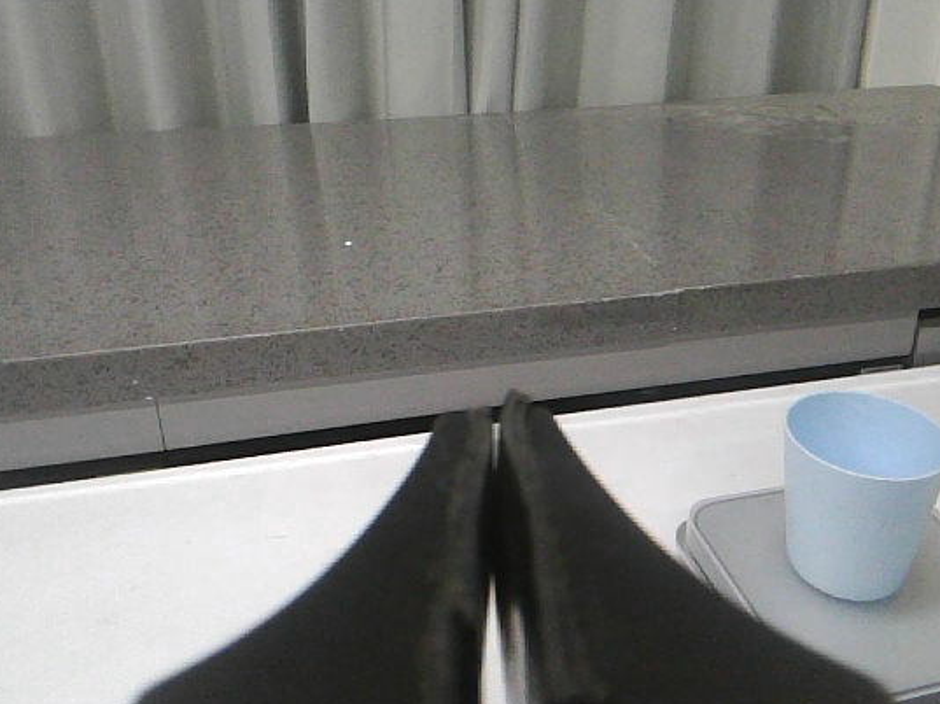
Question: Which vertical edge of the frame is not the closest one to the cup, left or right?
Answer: Left

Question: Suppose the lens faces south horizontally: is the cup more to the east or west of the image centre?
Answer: West

